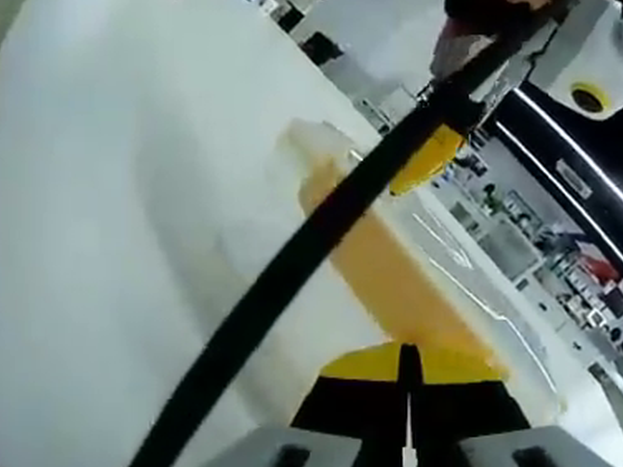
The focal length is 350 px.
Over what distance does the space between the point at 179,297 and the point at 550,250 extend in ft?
17.031

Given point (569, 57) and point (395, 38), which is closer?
point (569, 57)

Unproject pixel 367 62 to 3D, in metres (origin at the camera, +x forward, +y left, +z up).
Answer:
(2.757, -0.427, 1.486)

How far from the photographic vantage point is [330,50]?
2.585 metres

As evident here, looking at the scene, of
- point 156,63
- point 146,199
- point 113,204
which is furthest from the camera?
point 156,63

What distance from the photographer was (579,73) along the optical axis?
13.1cm

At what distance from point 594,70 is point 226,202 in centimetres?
26.5

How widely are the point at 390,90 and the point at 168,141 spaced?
130.54 inches

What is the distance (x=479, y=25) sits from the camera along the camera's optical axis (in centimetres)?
14.1

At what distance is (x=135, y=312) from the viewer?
147 millimetres

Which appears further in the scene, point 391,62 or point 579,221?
point 579,221

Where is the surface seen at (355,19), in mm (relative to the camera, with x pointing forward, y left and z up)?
(2855, -312, 2019)

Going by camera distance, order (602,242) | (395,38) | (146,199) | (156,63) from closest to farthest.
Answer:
(146,199)
(156,63)
(395,38)
(602,242)

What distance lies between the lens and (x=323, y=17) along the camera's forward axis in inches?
120.58

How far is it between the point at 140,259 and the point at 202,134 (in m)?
0.177

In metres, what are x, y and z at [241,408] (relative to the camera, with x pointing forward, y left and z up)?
(0.150, 0.038, -0.082)

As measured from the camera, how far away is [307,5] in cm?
321.0

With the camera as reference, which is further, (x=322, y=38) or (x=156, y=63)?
(x=322, y=38)

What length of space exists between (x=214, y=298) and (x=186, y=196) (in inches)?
3.25

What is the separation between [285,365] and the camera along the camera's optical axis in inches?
7.51

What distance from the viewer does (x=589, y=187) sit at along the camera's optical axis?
11.617ft

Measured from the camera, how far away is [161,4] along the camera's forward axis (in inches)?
18.48

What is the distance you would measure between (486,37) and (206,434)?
0.230 meters
